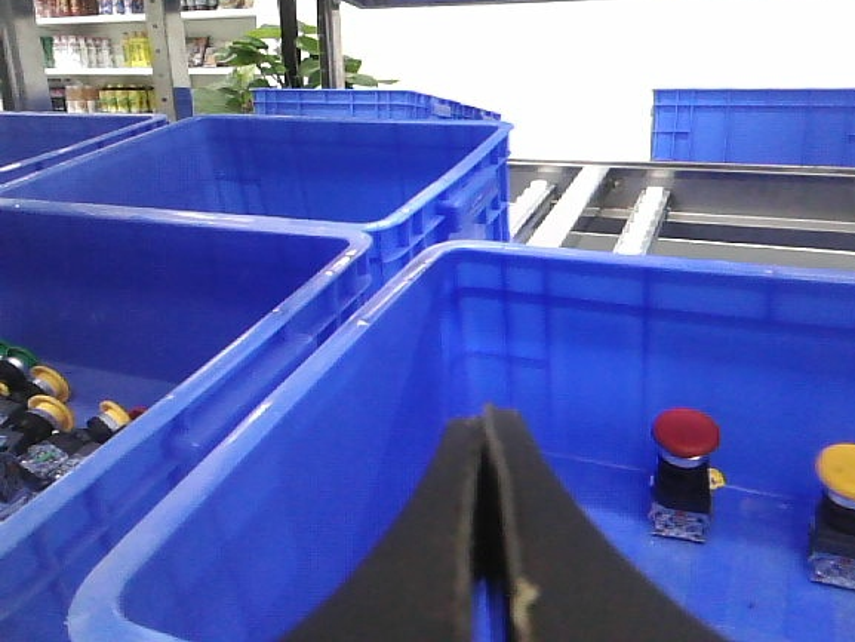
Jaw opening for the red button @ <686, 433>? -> 38 mm
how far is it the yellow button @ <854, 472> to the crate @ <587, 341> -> 166 mm
